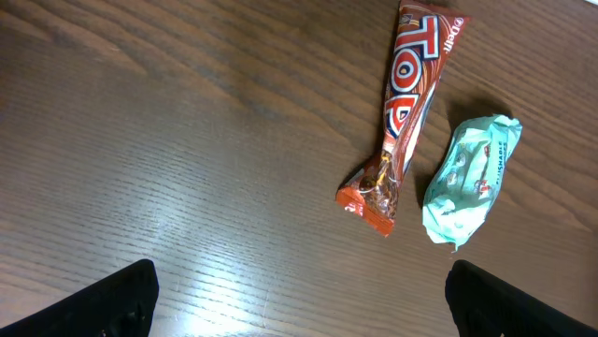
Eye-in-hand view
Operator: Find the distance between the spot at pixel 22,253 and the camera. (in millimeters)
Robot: It's roughly 223 millimeters from the lens.
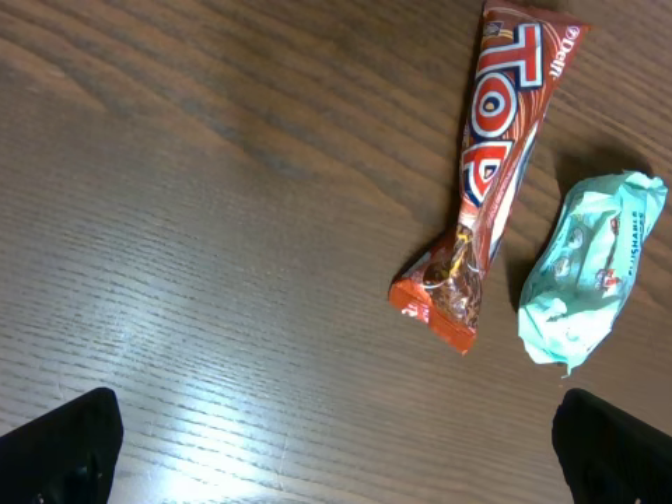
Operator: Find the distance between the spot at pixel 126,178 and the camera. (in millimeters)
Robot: It's roughly 222 millimeters from the lens.
